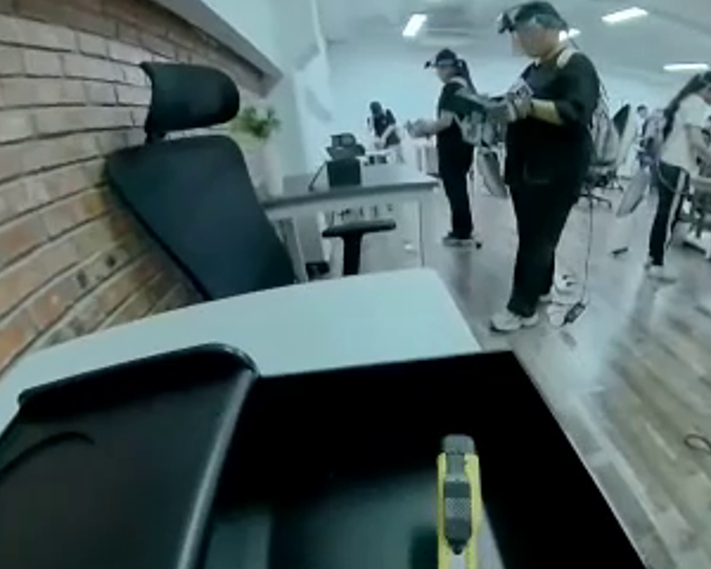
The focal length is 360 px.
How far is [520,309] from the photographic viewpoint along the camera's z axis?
1.746m

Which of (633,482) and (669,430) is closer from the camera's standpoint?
(633,482)

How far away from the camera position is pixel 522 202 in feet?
5.267

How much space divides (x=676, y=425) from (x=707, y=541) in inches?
19.51

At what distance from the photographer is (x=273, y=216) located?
4.798 feet

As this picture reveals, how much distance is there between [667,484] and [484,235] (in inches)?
110.02

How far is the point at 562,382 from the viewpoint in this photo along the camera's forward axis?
1231mm

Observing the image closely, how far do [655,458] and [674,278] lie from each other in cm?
190.0

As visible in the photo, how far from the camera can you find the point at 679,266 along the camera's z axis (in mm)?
2180

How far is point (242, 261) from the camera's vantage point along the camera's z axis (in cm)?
109.2

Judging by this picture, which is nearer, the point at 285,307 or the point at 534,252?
the point at 285,307

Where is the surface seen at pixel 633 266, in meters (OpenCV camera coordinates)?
(2.055, -0.280, 2.264)

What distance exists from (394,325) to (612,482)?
3.180ft

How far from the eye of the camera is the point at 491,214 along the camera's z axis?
155.48 inches

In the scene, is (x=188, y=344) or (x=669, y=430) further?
(x=669, y=430)

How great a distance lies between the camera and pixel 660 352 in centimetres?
128.0

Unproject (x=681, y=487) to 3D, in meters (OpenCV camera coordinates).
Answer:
(0.962, 0.546, 0.649)

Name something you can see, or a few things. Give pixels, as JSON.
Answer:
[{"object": "open box", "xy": [321, 430]}]
